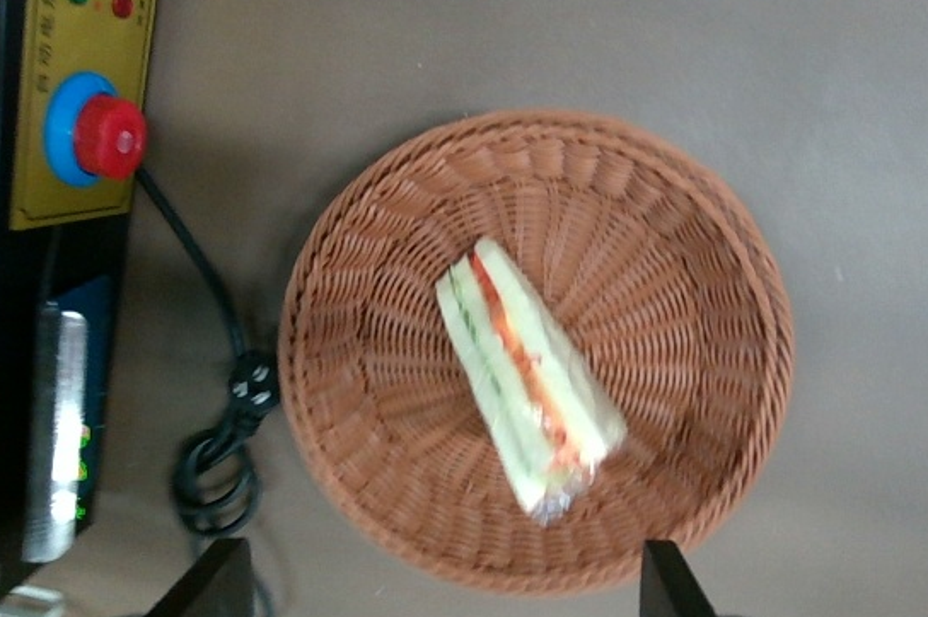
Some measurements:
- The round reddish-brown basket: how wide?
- It's about 288 mm across.
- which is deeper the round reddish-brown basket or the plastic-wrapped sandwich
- Probably the round reddish-brown basket.
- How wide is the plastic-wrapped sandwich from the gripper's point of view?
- The plastic-wrapped sandwich: about 61 mm.
